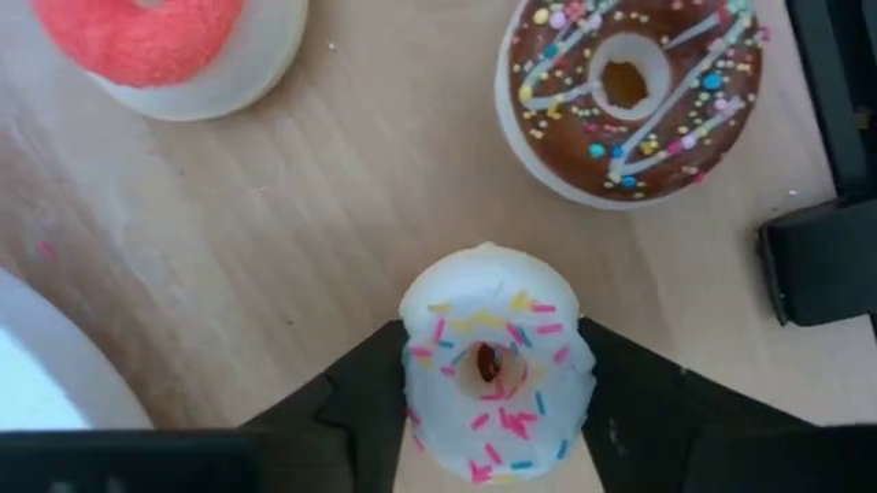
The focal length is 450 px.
If something is placed just right of the tiny red donut at (152, 34) in the picture, is it on the side of the tiny red donut at (152, 34) that faces the tiny brown donut at (631, 82)?

Yes

If I want to set a napkin beside the tiny whitish-pink donut at (496, 369) on the side away from the tiny brown donut at (631, 82), which side of the tiny whitish-pink donut at (496, 369) is that in the image, right or left?

Left

If you cut the photo vertically between the tiny red donut at (152, 34) and the tiny whitish-pink donut at (496, 369), would the tiny whitish-pink donut at (496, 369) be on the left-hand piece?

No

